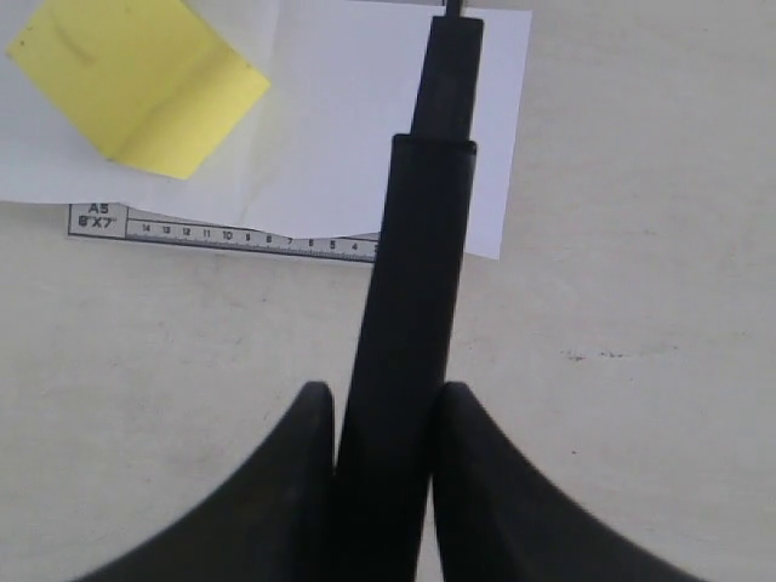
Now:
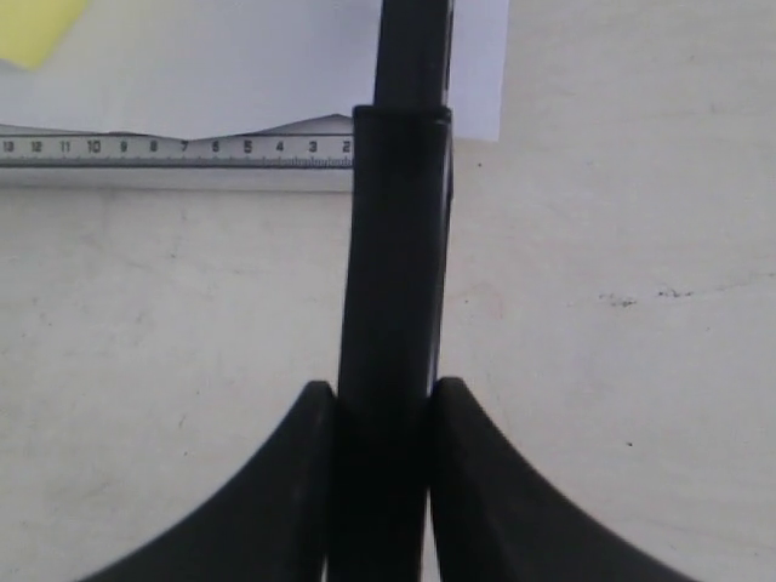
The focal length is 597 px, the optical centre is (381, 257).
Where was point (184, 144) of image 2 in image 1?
[290, 240]
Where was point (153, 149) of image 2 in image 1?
[268, 241]
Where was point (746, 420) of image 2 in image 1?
[651, 441]
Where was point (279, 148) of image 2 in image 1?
[354, 247]
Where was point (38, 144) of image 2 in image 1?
[187, 230]
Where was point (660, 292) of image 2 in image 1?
[601, 353]
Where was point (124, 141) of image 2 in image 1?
[248, 233]
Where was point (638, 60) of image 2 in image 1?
[598, 194]
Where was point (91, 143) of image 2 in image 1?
[225, 233]
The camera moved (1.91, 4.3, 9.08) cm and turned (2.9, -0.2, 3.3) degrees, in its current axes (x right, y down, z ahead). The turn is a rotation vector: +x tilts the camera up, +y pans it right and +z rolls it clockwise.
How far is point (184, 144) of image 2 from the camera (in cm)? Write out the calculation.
Same point in image 1: (290, 240)
Lens distortion: small
Corrected for the turn = (290, 240) rotated by (-2.9, 0.2, -3.3) degrees = (292, 275)
Parallax in y = 275 - 144 = 131 px
Pixels from centre = 275 - 257 = 18 px
Depth = (focal length * move down - pixels from centre * move ahead) / parallax = (597 * 4.3 - 18 * 9.08) / 131 = (2567.1 - 163.44) / 131 = 2403.66 / 131 = 18.3 cm
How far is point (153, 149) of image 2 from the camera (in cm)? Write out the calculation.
Same point in image 1: (268, 241)
Lens distortion: small
Corrected for the turn = (268, 241) rotated by (-2.9, 0.2, -3.3) degrees = (270, 278)
Parallax in y = 278 - 149 = 129 px
Pixels from centre = 278 - 257 = 21 px
Depth = (focal length * move down - pixels from centre * move ahead) / parallax = (597 * 4.3 - 21 * 9.08) / 129 = (2567.1 - 190.68) / 129 = 2376.42 / 129 = 18.4 cm
